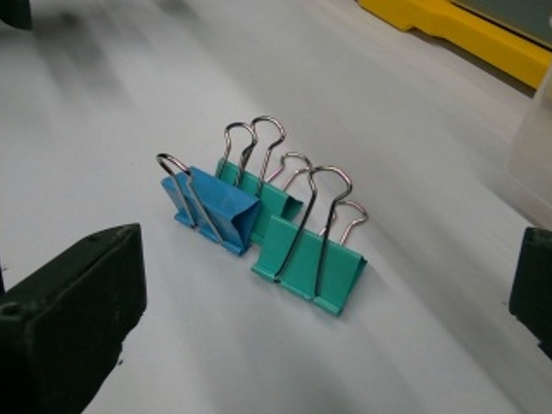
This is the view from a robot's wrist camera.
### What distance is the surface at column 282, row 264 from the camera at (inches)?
Roughly 6.1 inches

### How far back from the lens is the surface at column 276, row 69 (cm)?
Roughly 25.6 centimeters

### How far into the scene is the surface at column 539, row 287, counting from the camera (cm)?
Roughly 8.0 centimeters

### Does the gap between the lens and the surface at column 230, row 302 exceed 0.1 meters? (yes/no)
Yes

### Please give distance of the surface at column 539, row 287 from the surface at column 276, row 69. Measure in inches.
Roughly 8.5 inches

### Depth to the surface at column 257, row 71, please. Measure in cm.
Roughly 25.8 centimeters

